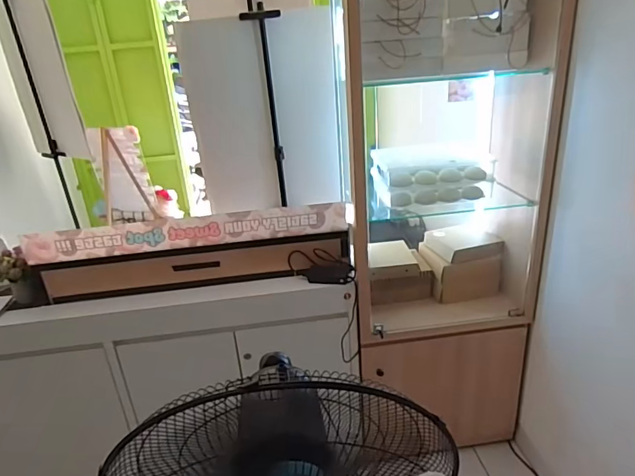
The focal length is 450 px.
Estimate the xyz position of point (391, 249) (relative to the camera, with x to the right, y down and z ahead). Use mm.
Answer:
(259, 40, 1576)

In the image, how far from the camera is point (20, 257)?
1.38 m

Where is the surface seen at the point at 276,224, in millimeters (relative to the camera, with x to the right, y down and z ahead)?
(-128, -42, 1418)

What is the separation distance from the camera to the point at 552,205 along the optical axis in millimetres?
1366

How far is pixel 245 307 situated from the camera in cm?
146.1

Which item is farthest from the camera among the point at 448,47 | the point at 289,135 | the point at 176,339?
the point at 289,135

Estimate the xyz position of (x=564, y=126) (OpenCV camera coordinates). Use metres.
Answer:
(0.699, -0.317, 1.271)

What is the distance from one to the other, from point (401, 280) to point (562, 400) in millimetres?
650

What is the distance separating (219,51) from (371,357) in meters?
1.36

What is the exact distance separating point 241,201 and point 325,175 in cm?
47.9

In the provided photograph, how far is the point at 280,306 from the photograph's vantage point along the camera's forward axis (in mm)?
1477

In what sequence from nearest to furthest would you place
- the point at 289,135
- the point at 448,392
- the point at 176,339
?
1. the point at 176,339
2. the point at 448,392
3. the point at 289,135

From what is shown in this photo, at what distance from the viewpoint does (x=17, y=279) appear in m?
1.43

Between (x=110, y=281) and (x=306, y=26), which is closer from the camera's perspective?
(x=110, y=281)

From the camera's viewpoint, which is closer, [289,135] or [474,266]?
[474,266]

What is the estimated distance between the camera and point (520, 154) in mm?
1442

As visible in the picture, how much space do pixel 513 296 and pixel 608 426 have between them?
0.48 m

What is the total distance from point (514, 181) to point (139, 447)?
1332 millimetres

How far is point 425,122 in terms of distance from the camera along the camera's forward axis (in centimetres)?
231.3

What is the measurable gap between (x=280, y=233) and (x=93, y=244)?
0.57 metres

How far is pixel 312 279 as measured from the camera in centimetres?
147.4

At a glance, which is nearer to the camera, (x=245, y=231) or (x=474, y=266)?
(x=245, y=231)

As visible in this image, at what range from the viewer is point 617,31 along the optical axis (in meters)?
1.07
